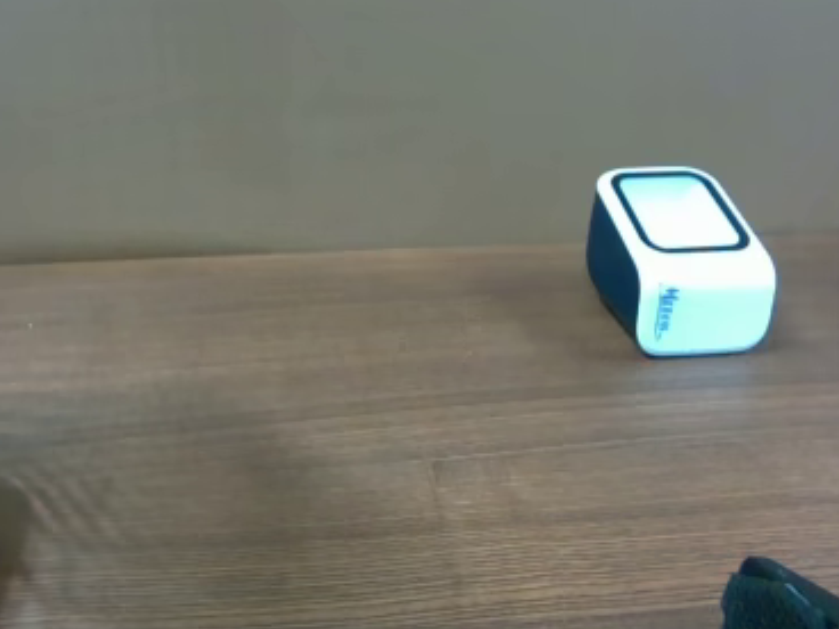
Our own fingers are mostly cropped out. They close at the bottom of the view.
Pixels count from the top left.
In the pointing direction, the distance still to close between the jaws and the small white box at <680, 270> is 35.3 centimetres.
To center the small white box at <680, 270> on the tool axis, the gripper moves 20.1 centimetres to the right and 8.7 centimetres down.
